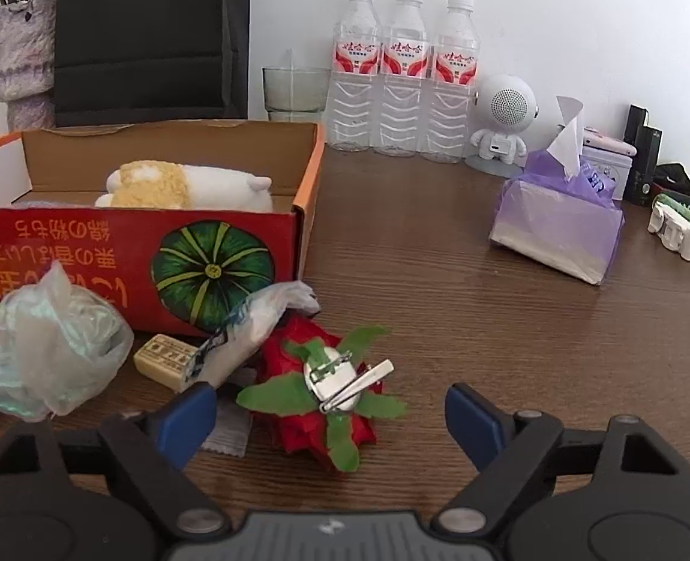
### which one closer to camera, the tall black paper bag at (x=151, y=25) or the dark brown wood-grain table at (x=451, y=318)?
It's the dark brown wood-grain table.

### From this vantage point, how far off is the point at (x=185, y=443), in cm?
Roughly 10.5cm from the viewpoint.

### Which of the point at (x=406, y=393) and the point at (x=654, y=143) is at the front, depth-wise?
It looks like the point at (x=406, y=393) is nearer.

### The point at (x=312, y=131) and the point at (x=673, y=467): which one is nearer to the camera?
The point at (x=673, y=467) is in front.

### Estimate how far from the lens the point at (x=179, y=552) is. Use cm.
Around 4.7cm.

